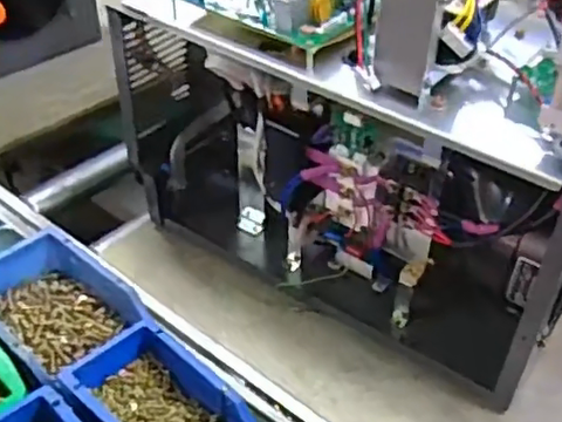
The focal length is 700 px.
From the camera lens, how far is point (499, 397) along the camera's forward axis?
0.69 m

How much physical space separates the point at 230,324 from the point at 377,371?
0.18m

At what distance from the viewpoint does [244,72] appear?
0.74 meters

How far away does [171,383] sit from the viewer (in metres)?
0.69

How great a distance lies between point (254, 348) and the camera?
30.25 inches

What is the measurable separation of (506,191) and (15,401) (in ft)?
1.58

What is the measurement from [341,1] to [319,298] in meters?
0.35

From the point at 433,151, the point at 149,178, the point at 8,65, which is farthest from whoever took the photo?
the point at 8,65

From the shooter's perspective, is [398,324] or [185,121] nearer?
[398,324]

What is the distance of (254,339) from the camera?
0.78 meters

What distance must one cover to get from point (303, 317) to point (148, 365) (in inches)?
7.31

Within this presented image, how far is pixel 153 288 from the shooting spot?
839mm

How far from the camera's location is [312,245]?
0.86 meters

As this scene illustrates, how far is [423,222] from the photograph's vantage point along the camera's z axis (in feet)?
2.28

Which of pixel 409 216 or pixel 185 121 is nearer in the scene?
pixel 409 216

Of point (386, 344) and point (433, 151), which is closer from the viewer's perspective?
point (433, 151)

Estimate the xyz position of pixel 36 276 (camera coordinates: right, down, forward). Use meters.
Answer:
(-0.261, 0.072, 0.789)

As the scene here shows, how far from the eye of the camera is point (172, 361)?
2.247 feet

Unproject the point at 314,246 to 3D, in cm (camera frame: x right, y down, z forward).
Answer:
(4.3, 4.5, 86.2)

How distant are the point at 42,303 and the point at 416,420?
40.3 cm

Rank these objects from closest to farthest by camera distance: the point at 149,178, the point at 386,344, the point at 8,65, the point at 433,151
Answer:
the point at 433,151 → the point at 386,344 → the point at 149,178 → the point at 8,65

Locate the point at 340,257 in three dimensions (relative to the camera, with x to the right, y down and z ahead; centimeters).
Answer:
(7.3, 5.6, 83.8)

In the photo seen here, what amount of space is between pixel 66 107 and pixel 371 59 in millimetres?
810
